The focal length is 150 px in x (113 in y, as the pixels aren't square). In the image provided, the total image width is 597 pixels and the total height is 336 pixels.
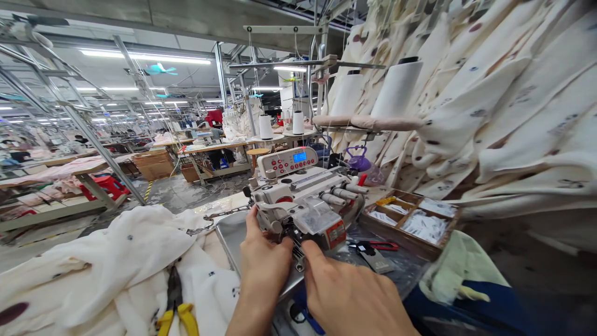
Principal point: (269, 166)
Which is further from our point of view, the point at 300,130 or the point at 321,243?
the point at 300,130

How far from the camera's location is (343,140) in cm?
74.0

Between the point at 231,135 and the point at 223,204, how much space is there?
183.4 cm

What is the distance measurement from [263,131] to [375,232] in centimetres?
50.5

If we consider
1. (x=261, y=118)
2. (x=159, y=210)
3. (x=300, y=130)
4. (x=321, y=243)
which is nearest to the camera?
(x=321, y=243)

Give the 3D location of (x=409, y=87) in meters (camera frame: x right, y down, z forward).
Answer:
(0.323, -0.243, 0.336)

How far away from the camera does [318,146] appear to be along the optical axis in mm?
523

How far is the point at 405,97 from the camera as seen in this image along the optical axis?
13.81 inches

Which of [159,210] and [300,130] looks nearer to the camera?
[159,210]

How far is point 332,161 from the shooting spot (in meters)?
0.384

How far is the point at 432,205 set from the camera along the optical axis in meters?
0.385

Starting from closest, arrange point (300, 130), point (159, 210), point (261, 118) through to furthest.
point (159, 210) → point (261, 118) → point (300, 130)

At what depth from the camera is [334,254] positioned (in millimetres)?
302

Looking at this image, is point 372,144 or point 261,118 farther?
point 372,144

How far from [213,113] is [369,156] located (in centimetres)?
357.9

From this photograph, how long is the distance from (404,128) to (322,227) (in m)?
0.381

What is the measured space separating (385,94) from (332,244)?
1.557 feet

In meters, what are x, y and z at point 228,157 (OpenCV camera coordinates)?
(-0.707, -0.215, 2.547)

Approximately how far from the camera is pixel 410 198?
440 mm

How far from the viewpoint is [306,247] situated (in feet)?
0.618

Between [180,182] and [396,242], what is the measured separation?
3.001 metres

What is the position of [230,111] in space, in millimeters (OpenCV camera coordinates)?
(-678, -1276, 2528)

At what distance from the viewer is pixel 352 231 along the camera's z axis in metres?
0.368
